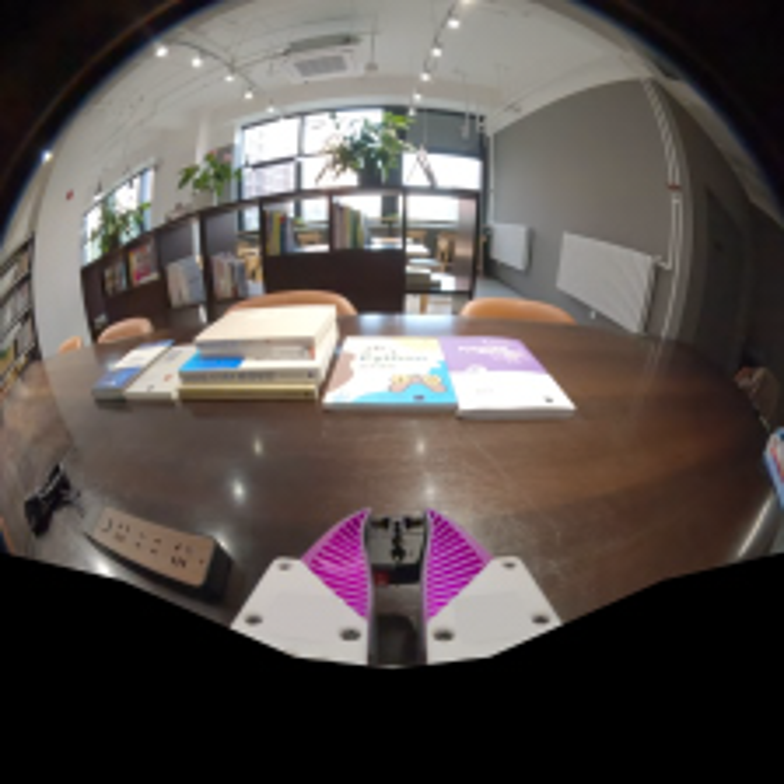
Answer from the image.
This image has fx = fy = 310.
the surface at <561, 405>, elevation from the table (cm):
1.9
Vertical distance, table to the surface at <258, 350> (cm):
6.6
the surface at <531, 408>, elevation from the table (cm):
1.5
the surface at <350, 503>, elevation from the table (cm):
0.0
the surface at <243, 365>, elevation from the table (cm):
5.1
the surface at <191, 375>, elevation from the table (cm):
4.1
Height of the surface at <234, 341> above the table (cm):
8.3
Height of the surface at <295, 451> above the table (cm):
0.0
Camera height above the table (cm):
26.1
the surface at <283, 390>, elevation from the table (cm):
1.7
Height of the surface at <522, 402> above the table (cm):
1.8
